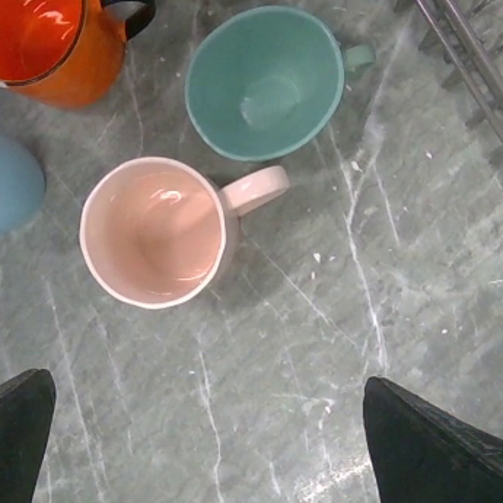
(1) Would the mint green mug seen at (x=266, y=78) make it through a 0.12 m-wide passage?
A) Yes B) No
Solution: A) Yes
